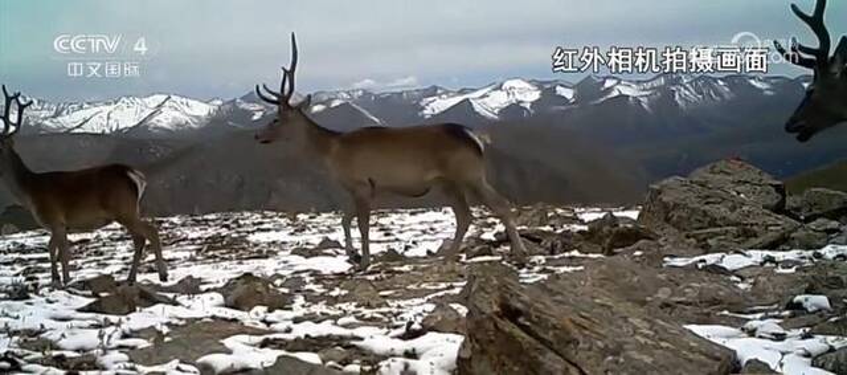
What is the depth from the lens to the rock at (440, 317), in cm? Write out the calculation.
Edges: (422, 319), (465, 322)
Physical size across the view ≈ 35.5 cm
Apparent size = √((465 - 422)² + (322 - 319)²) = 43 px
Focal length ≈ 930 px
Distance from the camera = focal length · physical size / apparent size = 930 · 35.5 / 43 = 767.8 cm
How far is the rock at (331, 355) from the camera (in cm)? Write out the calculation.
Edges: (320, 357), (349, 352)
Physical size across the view ≈ 21.8 cm
Apparent size = √((349 - 320)² + (357 - 352)²) = 29 px
Distance from the camera = focal length · physical size / apparent size = 930 · 21.8 / 29 = 699.1 cm
